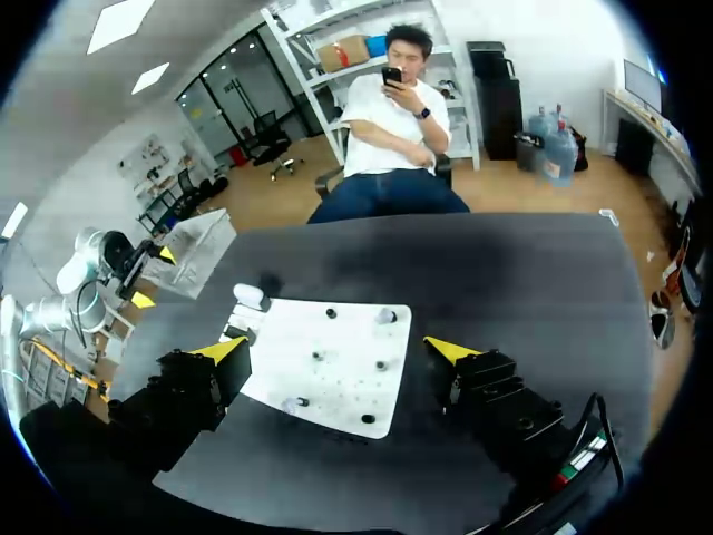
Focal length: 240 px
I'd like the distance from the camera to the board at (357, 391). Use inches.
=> roughly 9.0 in
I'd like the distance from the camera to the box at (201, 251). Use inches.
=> roughly 19.2 in
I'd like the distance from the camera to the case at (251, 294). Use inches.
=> roughly 13.4 in
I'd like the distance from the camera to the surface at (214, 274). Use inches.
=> roughly 20.0 in
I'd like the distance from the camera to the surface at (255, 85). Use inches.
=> roughly 110.7 in
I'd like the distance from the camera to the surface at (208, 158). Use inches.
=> roughly 150.5 in
